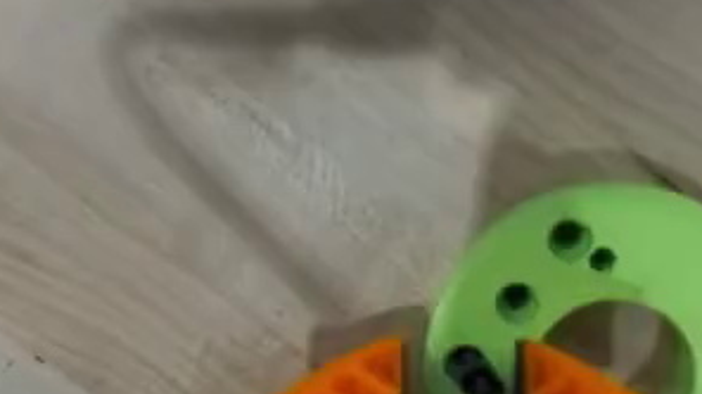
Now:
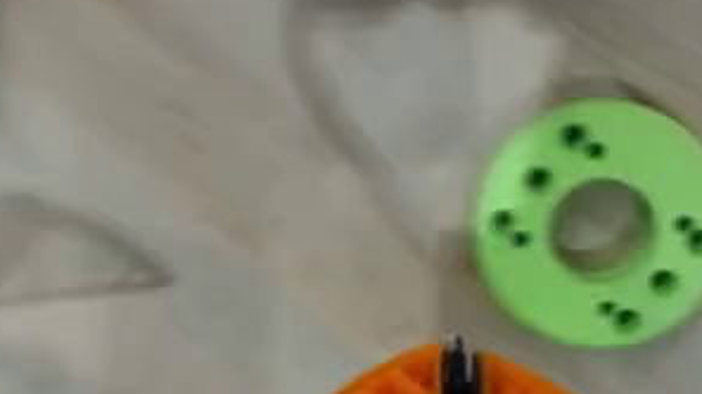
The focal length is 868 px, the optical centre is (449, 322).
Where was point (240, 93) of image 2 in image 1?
[80, 180]
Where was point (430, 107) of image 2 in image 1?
[358, 196]
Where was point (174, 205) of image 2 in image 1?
out of view
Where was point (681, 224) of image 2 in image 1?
out of view
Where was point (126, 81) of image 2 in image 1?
out of view
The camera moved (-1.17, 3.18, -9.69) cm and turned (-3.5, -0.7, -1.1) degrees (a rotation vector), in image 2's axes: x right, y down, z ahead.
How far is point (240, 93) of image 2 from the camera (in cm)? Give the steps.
In image 1: (80, 180)
Lens distortion: small
Corrected for the turn = (80, 180) rotated by (3.5, 0.7, 1.1) degrees = (91, 119)
Parallax in x = 91 − 240 = -149 px
Pixels from centre = 91 − 449 = -358 px
Depth = (focal length × move right − pixels from centre × move ahead) ÷ parallax = (868 × (-1.17) − (-358) × (-9.69)) ÷ (-149) = (-1015.56 − 3469.02) ÷ (-149) = -4484.58 ÷ (-149) = 30.1 cm
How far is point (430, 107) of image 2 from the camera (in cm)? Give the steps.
In image 1: (358, 196)
Lens distortion: small
Corrected for the turn = (358, 196) rotated by (3.5, 0.7, 1.1) degrees = (371, 140)
Parallax in x = 371 − 430 = -59 px
Pixels from centre = 371 − 449 = -78 px
Depth = (focal length × move right − pixels from centre × move ahead) ÷ parallax = (868 × (-1.17) − (-78) × (-9.69)) ÷ (-59) = (-1015.56 − 755.82) ÷ (-59) = -1771.38 ÷ (-59) = 30.0 cm
